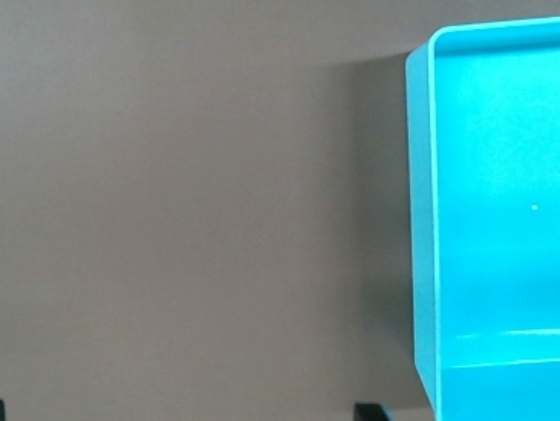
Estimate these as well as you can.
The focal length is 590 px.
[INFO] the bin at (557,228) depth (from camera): 56 cm
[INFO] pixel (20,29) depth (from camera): 49 cm
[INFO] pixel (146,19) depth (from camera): 49 cm
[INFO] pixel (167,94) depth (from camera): 51 cm
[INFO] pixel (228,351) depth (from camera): 56 cm
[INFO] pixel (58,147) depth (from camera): 51 cm
